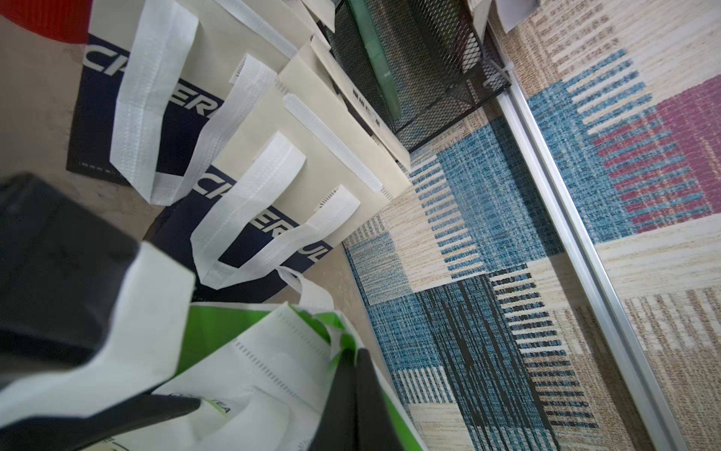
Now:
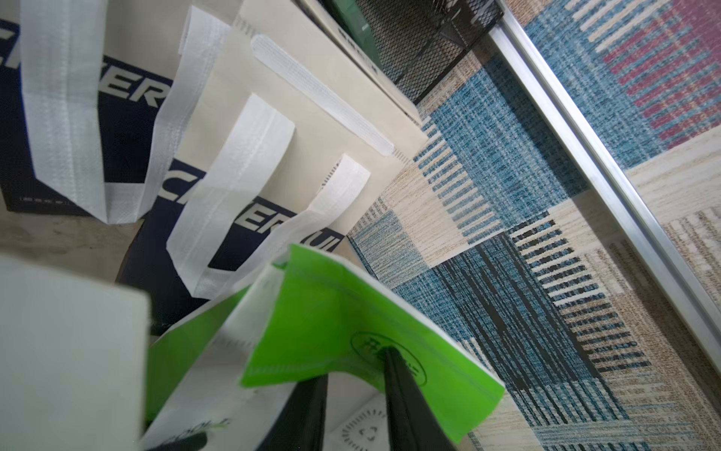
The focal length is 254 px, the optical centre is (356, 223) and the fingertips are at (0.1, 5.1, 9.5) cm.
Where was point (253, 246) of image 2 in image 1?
[257, 249]
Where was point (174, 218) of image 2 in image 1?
[202, 215]
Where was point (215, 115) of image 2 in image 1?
[248, 140]
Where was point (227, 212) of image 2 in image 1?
[243, 216]
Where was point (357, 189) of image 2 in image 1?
[348, 213]
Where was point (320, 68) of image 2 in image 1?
[332, 122]
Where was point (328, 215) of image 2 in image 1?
[322, 231]
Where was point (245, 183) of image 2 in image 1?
[261, 196]
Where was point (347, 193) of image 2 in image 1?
[340, 215]
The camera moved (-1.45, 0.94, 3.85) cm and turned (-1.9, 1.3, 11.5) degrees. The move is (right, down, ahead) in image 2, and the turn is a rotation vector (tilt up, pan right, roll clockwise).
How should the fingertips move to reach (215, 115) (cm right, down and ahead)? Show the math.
Same point in image 1: (248, 140)
Lens distortion: small
With the camera's turn undone = (248, 140) rotated by (1.9, -1.3, -11.5) degrees = (224, 154)
Shift in y = 154 - 115 = 39 px
Pixels from centre = 154 - 223 = -69 px
Depth = (focal length * move down - pixels from centre * move ahead) / shift = (254 * 0.94 - (-69) * 3.85) / 39 = (238.76 - (-265.65)) / 39 = 504.41 / 39 = 12.9 cm
Right of the camera ~ -7.2 cm
Down from the camera ~ -5.1 cm
Offset = (right, down, depth) - fingertips = (-7.2, -5.1, 12.9) - (0.1, 5.1, 9.5) = (-7.3, -10.2, 3.4) cm
Is that point where the fingertips would close? no
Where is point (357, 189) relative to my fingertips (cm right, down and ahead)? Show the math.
Same point in image 1: (348, 213)
Lens distortion: small
With the camera's turn undone = (348, 213) rotated by (1.9, -1.3, -11.5) degrees = (340, 207)
Shift in y = 207 - 189 = 18 px
Pixels from centre = 207 - 223 = -16 px
Depth = (focal length * move down - pixels from centre * move ahead) / shift = (254 * 0.94 - (-16) * 3.85) / 18 = (238.76 - (-61.6)) / 18 = 300.36 / 18 = 16.7 cm
Right of the camera = (x - centre x) * depth / focal length = (357 - 356) * 16.7 / 254 = 0.1 cm
Down from the camera = (y - centre y) * depth / focal length = (189 - 223) * 16.7 / 254 = -2.2 cm
Offset = (right, down, depth) - fingertips = (0.1, -2.2, 16.7) - (0.1, 5.1, 9.5) = (0.0, -7.3, 7.2) cm
Is that point where the fingertips would close? no
